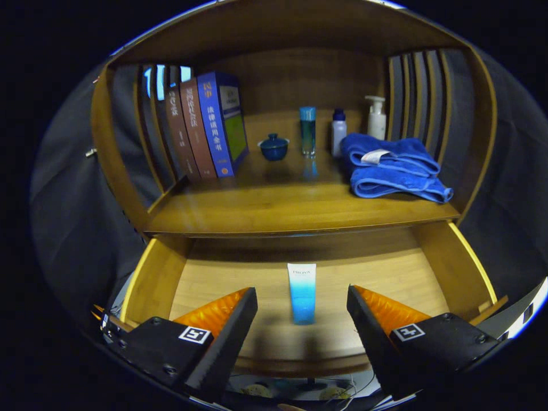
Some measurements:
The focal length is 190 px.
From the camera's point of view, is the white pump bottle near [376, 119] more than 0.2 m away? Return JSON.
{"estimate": true}
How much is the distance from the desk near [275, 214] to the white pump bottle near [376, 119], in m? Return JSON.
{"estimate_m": 0.351}
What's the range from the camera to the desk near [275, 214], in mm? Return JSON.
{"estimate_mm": 266}
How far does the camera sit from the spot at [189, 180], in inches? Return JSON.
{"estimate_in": 16.5}
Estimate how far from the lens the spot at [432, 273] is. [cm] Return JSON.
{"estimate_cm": 22.1}
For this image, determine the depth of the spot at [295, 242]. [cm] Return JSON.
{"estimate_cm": 35.4}
